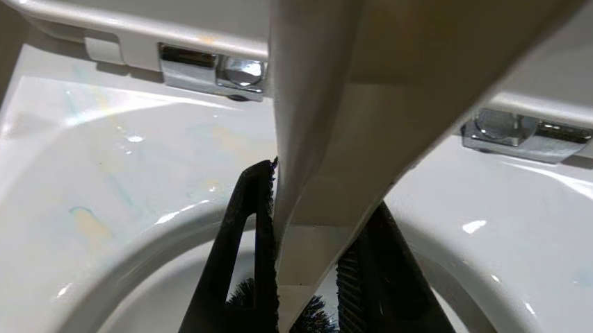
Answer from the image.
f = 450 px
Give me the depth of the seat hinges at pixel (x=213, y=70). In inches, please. 9.5 inches
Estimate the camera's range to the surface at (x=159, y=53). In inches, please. 9.2 inches
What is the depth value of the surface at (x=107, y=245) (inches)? 8.6 inches
